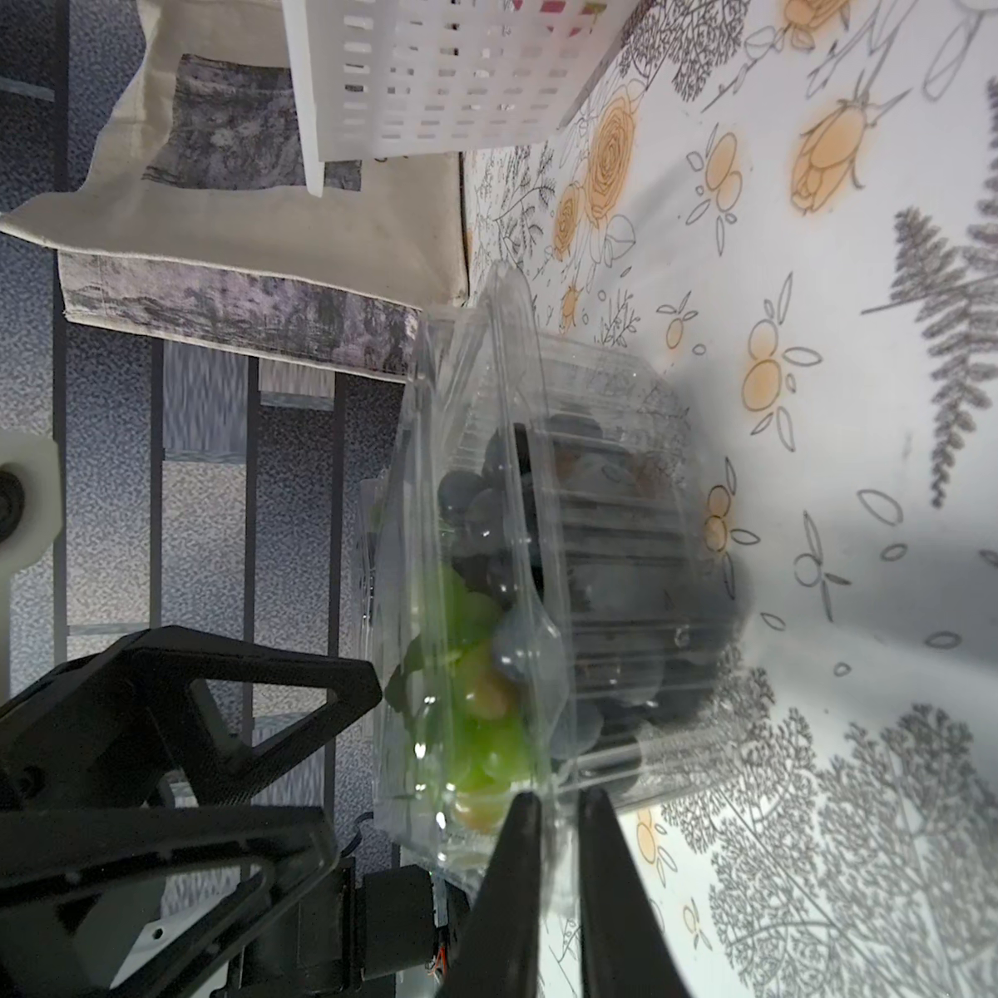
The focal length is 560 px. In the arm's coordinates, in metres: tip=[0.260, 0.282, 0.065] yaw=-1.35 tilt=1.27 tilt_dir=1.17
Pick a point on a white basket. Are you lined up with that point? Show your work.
White basket: at (420, 77)
Spot straight below the gripper: (812, 782)
Error right in the image ≈ -0.086 m
Error up in the image ≈ 0.198 m
Image right, in the arm's axes = (cos(yaw), sin(yaw)) = (cos(-1.35), sin(-1.35)) = (0.219, -0.976)
Image up, in the arm's axes = (-sin(yaw), cos(yaw)) = (0.976, 0.219)
Move = error right · image right + error up · image up = -0.086 · (0.219, -0.976) + 0.198 · (0.976, 0.219) = (0.174, 0.127) m
Goal = tip + move = (0.260, 0.282) + (0.174, 0.127) = (0.434, 0.409) m
Length of the move = √(0.174² + 0.127²) = 0.215 m
Lined up (within 0.02 m)? 0.215 ≥ 0.02, so no
